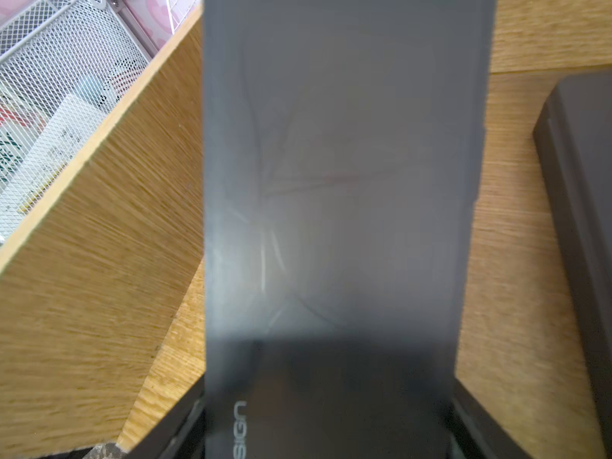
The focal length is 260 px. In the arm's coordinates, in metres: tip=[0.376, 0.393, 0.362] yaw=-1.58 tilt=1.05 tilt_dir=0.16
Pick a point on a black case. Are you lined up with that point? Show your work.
Black case: pixel (611, 132)
Going straight down, the gripper lands at: (335, 382)
Offset right in the picture ~ 0.128 m
Offset up in the picture ~ 0.084 m
Picture right, in the arm's axes = (cos(yaw), sin(yaw)) = (cos(-1.58), sin(-1.58)) = (-0.009, -1.000)
Picture up, in the arm's axes = (-sin(yaw), cos(yaw)) = (1.000, -0.009)
Move = offset right * picture right + offset up * picture up = 0.128 * (-0.009, -1.000) + 0.084 * (1.000, -0.009) = (0.083, -0.129) m
Target = tip + move = (0.376, 0.393) + (0.083, -0.129) = (0.459, 0.264) m
Length of the move = sqrt(0.083**2 + (-0.129)**2) = 0.153 m
Lined up (within 0.02 m)? 0.153 >= 0.02, so no
